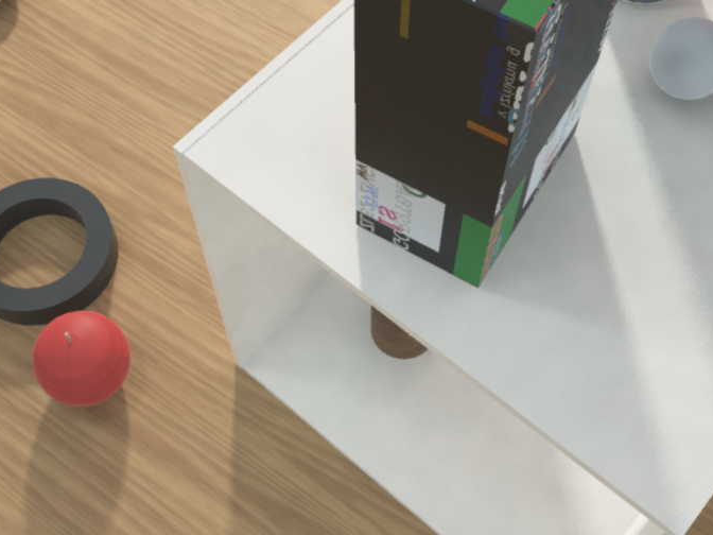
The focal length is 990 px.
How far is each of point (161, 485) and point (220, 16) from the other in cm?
41.3

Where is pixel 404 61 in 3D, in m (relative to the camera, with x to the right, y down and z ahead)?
(0.016, -0.069, 0.333)

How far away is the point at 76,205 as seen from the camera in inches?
28.98

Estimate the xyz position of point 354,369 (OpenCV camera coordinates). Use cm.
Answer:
(-0.1, 7.2, 69.2)

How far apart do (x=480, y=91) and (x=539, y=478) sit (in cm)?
39.3

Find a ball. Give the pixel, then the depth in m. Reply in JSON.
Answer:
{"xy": [692, 57], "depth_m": 0.450}

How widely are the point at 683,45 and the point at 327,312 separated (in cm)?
33.9

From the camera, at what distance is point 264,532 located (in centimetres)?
64.4

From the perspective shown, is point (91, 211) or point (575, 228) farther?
point (91, 211)

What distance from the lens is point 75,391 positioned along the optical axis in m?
0.645

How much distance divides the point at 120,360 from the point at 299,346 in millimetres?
125

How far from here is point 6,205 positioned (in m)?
0.736

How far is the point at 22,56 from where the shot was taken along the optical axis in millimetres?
835

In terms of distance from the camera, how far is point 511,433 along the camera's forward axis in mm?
669

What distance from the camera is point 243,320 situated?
0.649 m

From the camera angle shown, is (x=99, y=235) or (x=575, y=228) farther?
(x=99, y=235)

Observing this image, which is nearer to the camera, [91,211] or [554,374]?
[554,374]

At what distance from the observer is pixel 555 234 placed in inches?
17.53
